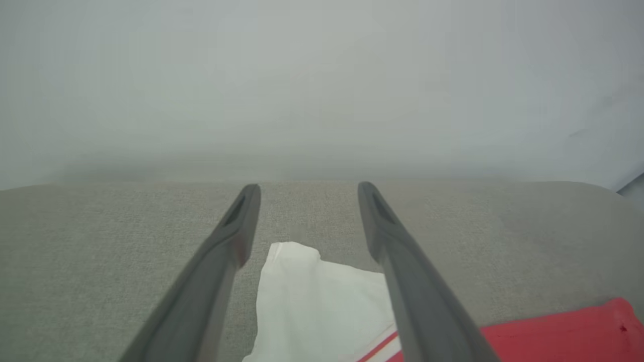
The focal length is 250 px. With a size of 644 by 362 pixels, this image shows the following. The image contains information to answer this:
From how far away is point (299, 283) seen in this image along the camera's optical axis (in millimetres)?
241

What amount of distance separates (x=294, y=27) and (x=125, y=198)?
1.021 ft

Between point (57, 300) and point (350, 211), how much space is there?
0.991ft

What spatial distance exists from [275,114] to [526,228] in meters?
0.43

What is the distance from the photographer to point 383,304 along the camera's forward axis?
9.31 inches

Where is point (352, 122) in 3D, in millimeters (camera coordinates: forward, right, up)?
(459, 59, 94)

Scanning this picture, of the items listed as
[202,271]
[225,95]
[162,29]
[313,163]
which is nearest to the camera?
[202,271]

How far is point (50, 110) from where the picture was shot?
395mm

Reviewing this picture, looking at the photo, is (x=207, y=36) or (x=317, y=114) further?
(x=317, y=114)

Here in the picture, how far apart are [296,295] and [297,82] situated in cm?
31.1

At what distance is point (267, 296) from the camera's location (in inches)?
9.02

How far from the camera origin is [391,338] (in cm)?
21.7

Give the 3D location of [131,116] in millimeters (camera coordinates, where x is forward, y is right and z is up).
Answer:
(414, -326, 97)

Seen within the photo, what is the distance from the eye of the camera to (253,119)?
0.44m

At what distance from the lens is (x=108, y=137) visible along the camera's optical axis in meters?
0.44

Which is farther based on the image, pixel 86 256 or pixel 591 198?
pixel 591 198

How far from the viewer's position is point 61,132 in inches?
16.74

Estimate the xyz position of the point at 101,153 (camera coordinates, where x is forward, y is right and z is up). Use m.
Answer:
(0.463, -0.424, 0.038)

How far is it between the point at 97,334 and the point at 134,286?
0.04 meters

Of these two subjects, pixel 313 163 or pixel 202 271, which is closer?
pixel 202 271

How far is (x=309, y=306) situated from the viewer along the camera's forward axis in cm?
22.7

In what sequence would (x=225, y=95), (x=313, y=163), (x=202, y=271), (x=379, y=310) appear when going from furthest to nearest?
(x=313, y=163), (x=225, y=95), (x=379, y=310), (x=202, y=271)

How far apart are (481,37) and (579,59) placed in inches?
8.24
